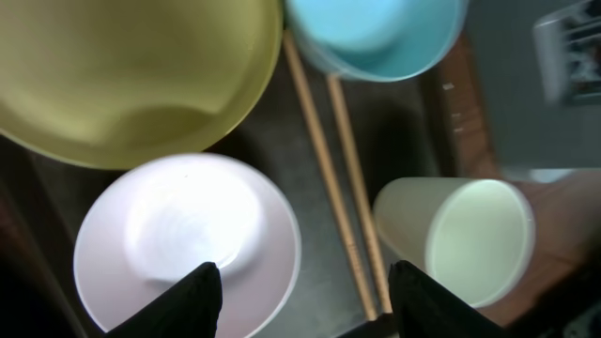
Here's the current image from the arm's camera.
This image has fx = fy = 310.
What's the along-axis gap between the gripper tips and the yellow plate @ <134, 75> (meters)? 0.130 m
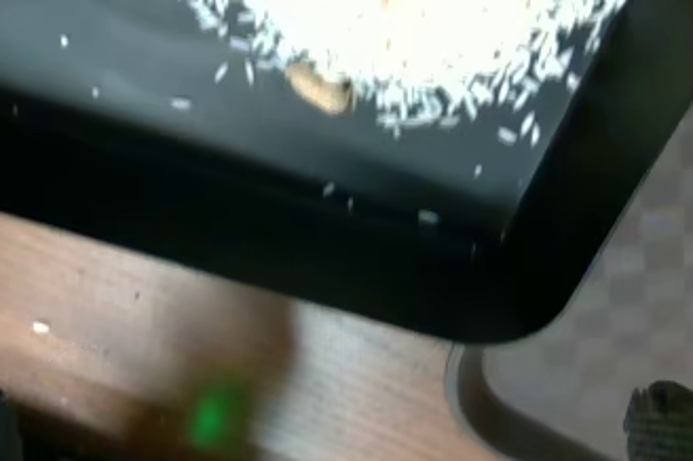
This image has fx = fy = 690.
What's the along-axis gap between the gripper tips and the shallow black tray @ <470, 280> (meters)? 0.116 m
